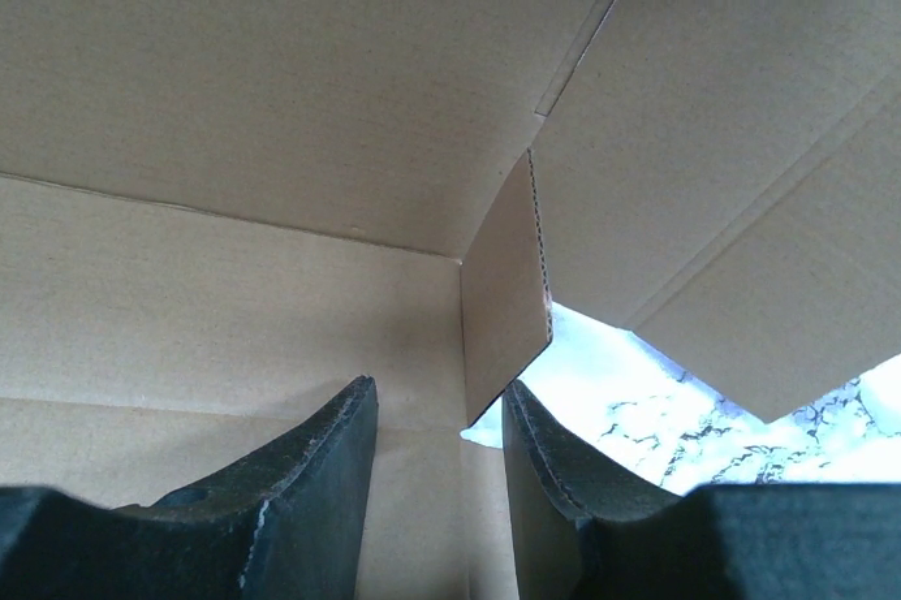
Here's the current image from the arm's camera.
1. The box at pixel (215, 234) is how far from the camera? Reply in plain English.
The box is at a depth of 16.1 centimeters.
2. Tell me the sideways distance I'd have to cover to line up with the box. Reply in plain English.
To line the gripper up with the box, it needs to move 6.3 centimeters left.
